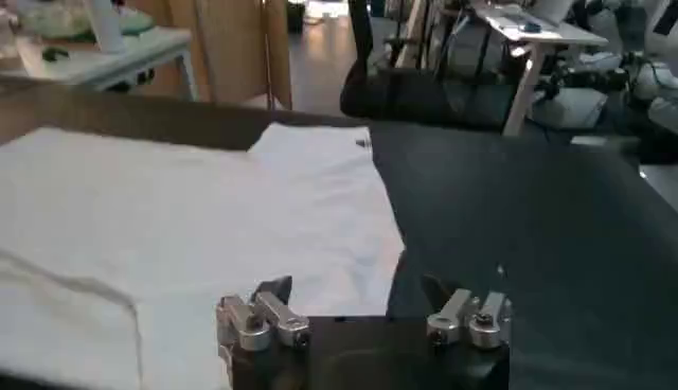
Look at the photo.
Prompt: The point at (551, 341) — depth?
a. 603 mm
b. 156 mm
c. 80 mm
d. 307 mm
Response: d.

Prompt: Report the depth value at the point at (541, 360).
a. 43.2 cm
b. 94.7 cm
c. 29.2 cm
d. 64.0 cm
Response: c.

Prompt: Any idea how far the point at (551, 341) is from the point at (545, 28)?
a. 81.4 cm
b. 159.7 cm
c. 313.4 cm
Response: b.

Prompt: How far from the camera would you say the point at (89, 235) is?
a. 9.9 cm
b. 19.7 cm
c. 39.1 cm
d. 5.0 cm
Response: c.

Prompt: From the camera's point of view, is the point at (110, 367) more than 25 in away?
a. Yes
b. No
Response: b.

